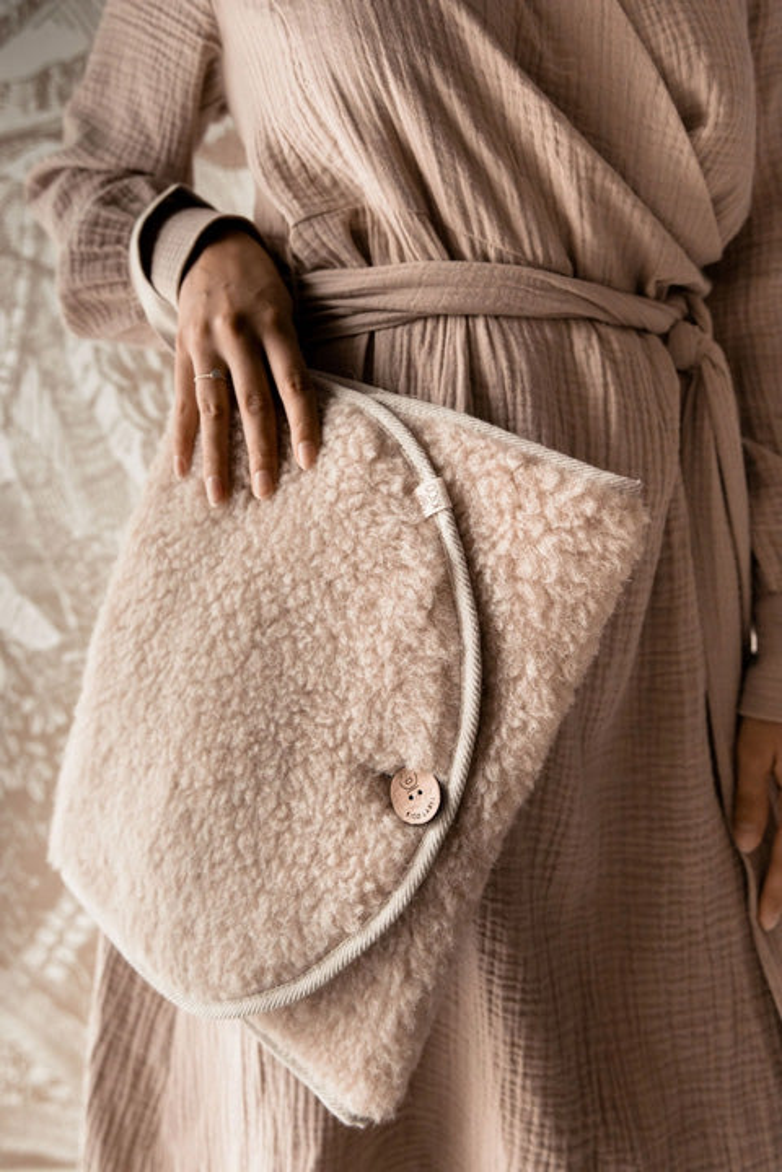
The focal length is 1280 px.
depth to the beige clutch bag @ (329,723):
74.7 centimetres
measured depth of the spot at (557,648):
72.4 centimetres
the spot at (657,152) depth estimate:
85.2 centimetres
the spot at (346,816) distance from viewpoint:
73.3 centimetres
